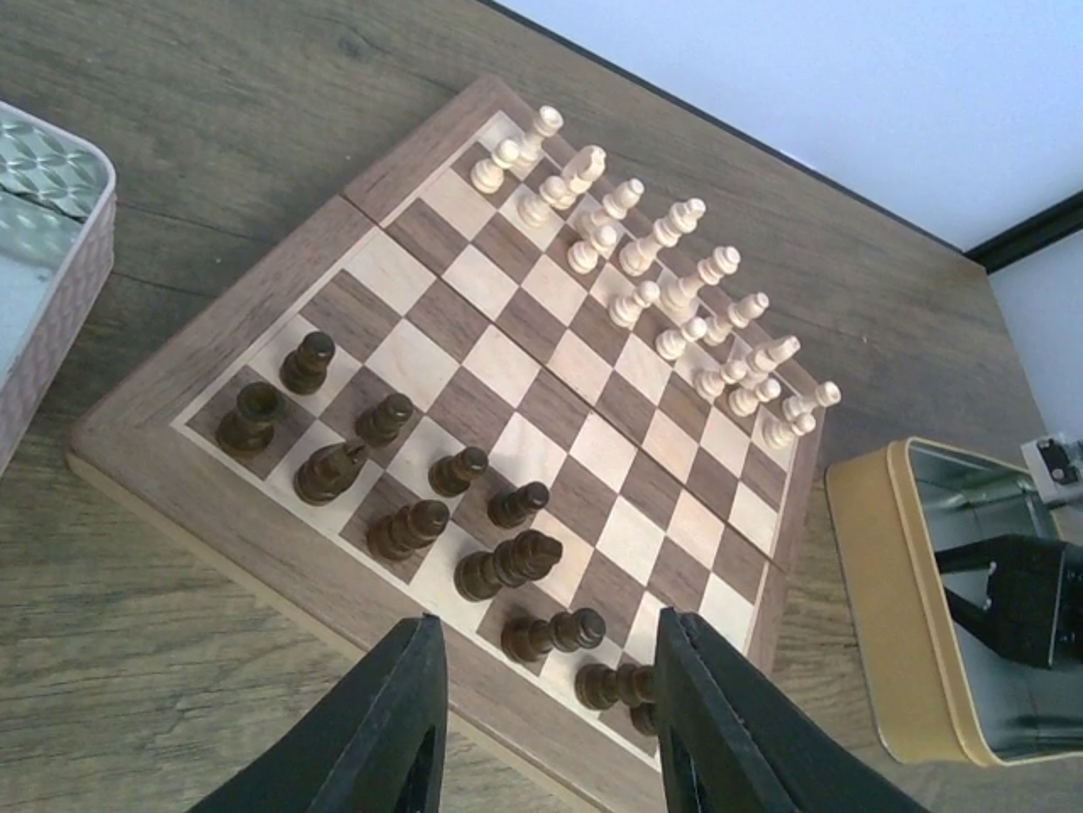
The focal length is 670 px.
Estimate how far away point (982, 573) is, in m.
0.49
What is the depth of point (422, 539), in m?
0.21
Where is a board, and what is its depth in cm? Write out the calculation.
Position in the image: (452, 305)
Endpoints: (267, 259), (769, 662)
Apparent size = √((769 − 267)² + (662 − 259)²) = 644 px
Real size ≈ 28.3 cm
Distance from the camera = focal length × real size / apparent size = 670 × 28.3 / 644 = 29.4 cm
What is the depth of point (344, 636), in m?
0.22
